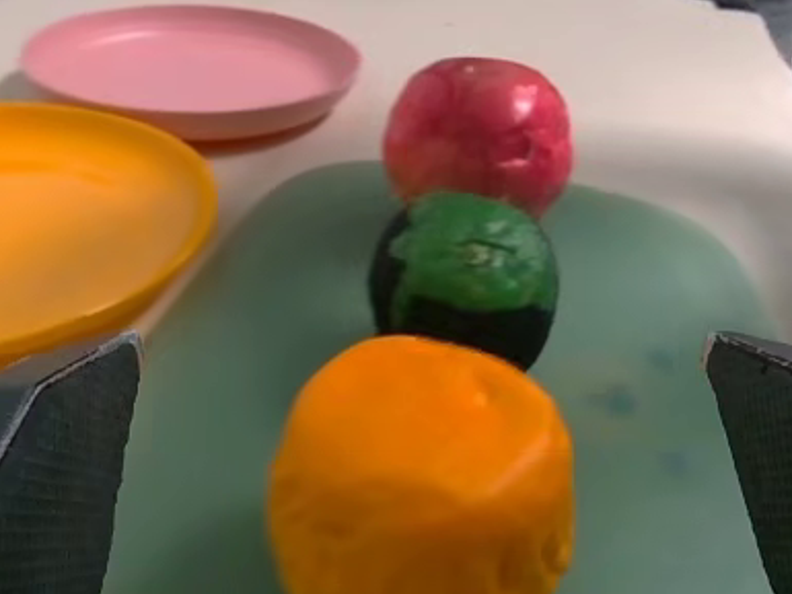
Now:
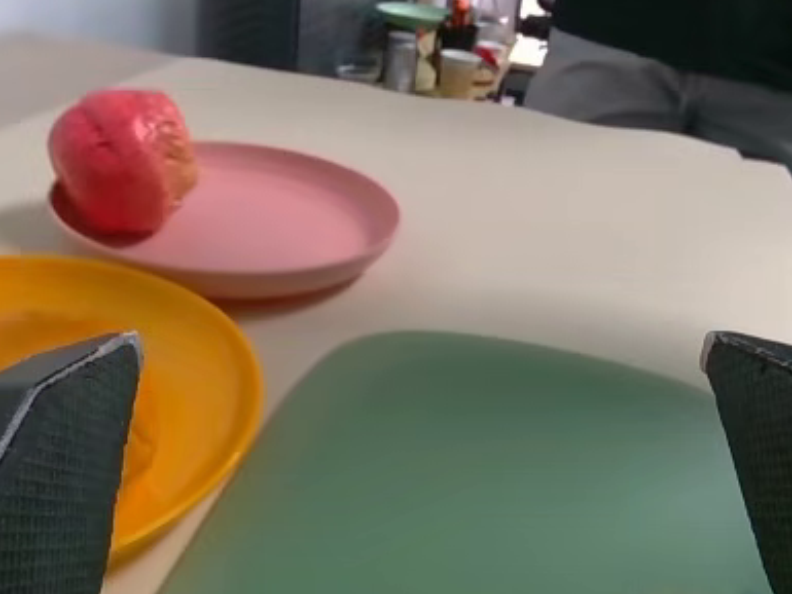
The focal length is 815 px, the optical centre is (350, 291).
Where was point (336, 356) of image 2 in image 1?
[295, 181]
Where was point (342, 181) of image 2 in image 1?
[309, 36]
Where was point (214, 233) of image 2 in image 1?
[184, 85]
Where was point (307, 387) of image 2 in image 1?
[266, 206]
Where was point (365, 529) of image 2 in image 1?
[311, 311]
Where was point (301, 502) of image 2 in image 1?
[254, 293]
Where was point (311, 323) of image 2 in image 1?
[273, 157]
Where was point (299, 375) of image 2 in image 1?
[259, 197]
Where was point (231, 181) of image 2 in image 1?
[202, 42]
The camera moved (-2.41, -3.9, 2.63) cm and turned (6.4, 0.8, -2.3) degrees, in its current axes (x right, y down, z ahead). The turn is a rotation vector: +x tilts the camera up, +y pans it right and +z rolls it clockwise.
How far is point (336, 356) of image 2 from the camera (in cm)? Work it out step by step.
Match in image 1: (295, 181)
Lens distortion: small
Without the rotation = (295, 181) rotated by (-6.4, -0.8, 2.3) degrees = (287, 270)
Parallax in y = 270 − 356 = -86 px
Pixels from centre = 270 − 291 = -21 px
Depth = (focal length × move down − pixels from centre × move ahead) / parallax = (815 × (-3.9) − (-21) × 2.63) / (-86) = (-3178.5 − (-55.23)) / (-86) = -3123.27 / (-86) = 36.3 cm
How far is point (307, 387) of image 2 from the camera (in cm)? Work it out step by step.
Match in image 1: (266, 206)
Lens distortion: small
Without the rotation = (266, 206) rotated by (-6.4, -0.8, 2.3) degrees = (257, 294)
Parallax in y = 294 − 387 = -93 px
Pixels from centre = 294 − 291 = 3 px
Depth = (focal length × move down − pixels from centre × move ahead) / parallax = (815 × (-3.9) − 3 × 2.63) / (-93) = (-3178.5 − 7.89) / (-93) = -3186.39 / (-93) = 34.3 cm
